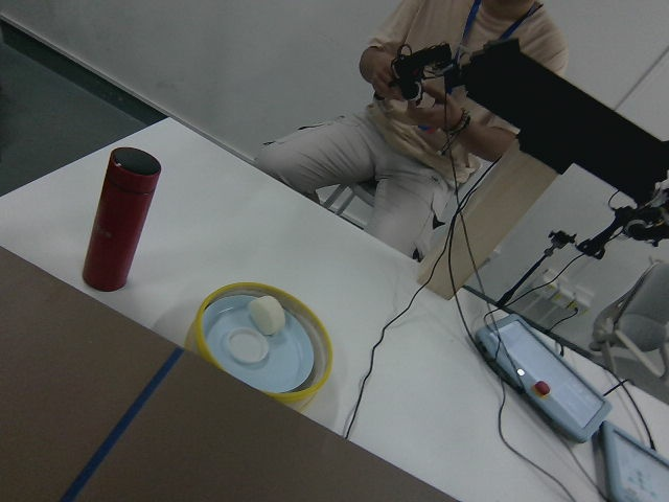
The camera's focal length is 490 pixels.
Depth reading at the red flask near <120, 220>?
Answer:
approx. 65.2 centimeters
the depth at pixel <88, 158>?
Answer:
approx. 93.8 centimeters
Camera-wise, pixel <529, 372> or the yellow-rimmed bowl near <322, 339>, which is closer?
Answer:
the yellow-rimmed bowl near <322, 339>
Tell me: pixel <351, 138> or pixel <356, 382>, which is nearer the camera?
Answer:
pixel <356, 382>
